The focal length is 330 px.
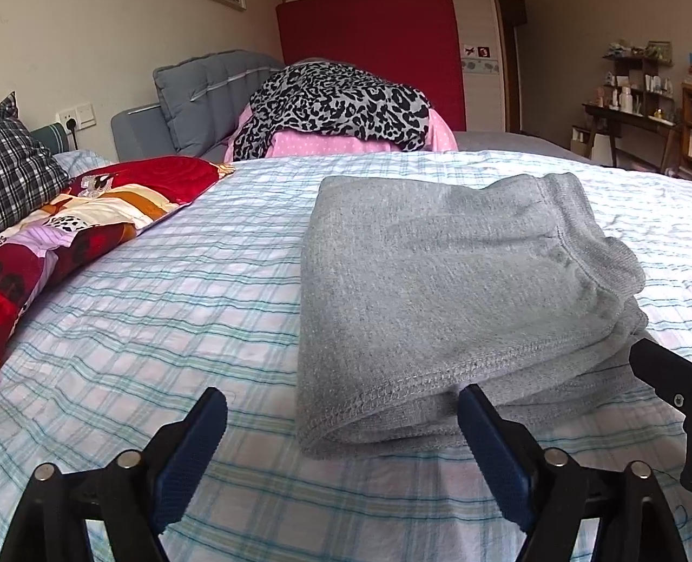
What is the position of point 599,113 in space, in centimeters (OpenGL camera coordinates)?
(239.3, 162.4, -216.2)

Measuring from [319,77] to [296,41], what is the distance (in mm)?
2449

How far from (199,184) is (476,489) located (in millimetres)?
589

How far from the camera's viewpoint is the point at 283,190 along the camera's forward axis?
0.511 meters

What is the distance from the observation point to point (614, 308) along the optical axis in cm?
15.3

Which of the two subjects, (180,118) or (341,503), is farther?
(180,118)

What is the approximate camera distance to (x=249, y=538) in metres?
0.098

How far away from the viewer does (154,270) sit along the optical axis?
308 mm

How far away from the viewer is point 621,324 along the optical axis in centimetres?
14.6

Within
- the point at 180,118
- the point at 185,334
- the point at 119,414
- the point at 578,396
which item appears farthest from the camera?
the point at 180,118

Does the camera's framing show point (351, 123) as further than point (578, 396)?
Yes

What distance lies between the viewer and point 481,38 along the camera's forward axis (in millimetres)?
2711

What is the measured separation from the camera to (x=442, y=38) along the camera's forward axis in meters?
2.549

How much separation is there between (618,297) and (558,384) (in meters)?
0.092

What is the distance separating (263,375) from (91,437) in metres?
0.116

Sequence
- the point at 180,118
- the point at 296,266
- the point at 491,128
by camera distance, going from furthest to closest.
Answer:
the point at 491,128 > the point at 180,118 > the point at 296,266

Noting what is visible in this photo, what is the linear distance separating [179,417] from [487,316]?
6.77 inches

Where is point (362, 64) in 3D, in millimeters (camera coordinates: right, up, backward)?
(173, 2177, -2816)

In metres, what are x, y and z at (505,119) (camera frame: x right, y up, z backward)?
(1.812, 1.869, -3.167)

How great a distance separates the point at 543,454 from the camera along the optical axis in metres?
0.064

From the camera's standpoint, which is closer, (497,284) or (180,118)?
(497,284)

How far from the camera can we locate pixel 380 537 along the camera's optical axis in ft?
0.334

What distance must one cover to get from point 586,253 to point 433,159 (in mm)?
417
